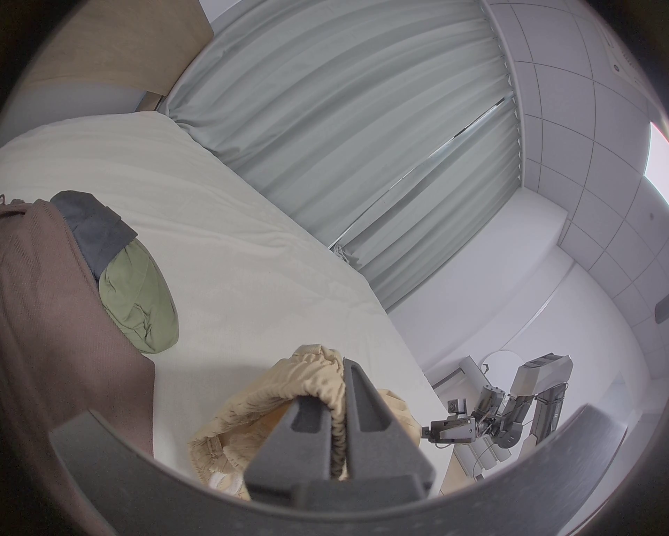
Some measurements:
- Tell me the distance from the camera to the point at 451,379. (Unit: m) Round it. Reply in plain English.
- I'd say 1.9 m.
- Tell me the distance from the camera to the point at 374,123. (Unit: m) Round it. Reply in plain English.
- I'd say 0.9 m.
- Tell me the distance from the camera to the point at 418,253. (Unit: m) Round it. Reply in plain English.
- I'd say 1.8 m.
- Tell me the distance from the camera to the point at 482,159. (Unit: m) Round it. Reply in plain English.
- I'd say 1.2 m.
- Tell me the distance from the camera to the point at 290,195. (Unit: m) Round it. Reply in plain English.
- I'd say 1.1 m.
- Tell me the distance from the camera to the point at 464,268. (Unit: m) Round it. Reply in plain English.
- I'd say 1.9 m.
